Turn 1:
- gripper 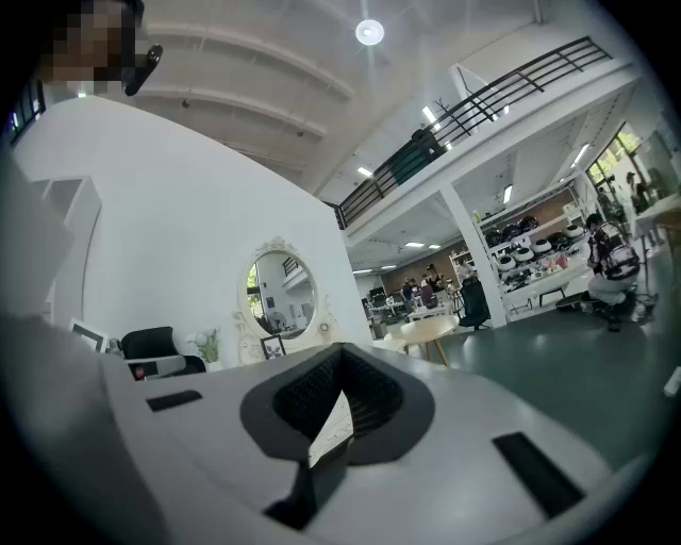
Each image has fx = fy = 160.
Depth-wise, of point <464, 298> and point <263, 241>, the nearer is point <263, 241>.
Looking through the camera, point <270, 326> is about 886 millimetres away.
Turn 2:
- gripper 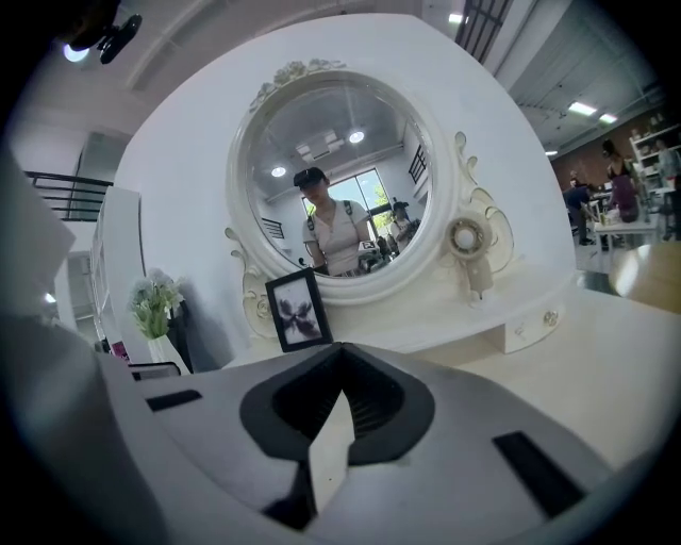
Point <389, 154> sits 339 millimetres from the camera.
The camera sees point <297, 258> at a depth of 377 millimetres.
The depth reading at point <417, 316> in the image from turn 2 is 297 millimetres.
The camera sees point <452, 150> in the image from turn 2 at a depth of 256 millimetres.
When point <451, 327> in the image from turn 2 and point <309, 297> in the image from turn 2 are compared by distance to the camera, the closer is point <451, 327> in the image from turn 2.
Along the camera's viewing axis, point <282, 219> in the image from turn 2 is 390 millimetres out.
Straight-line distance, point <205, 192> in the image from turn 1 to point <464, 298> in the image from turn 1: 4027 millimetres.
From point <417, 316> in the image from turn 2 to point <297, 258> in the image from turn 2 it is 296 millimetres.
